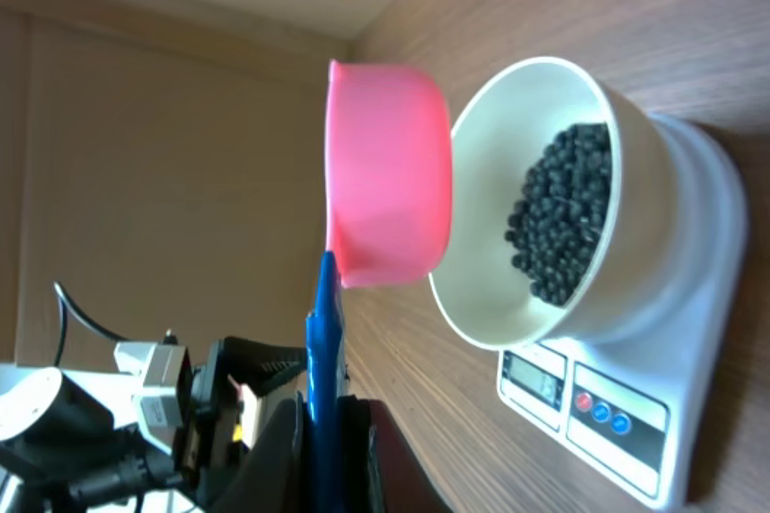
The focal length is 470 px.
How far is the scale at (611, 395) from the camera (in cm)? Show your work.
Physical span: about 18.1 cm
Opposite edges: (575, 453), (742, 193)
Span in the image = sqrt((742 - 575)^2 + (453 - 193)^2) = 309 px
Distance from the camera = focal length * physical span / span in the image = 470 * 18.1 / 309 = 27.5 cm
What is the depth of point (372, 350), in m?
0.689
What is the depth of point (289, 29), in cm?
94.8
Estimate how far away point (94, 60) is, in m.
0.885
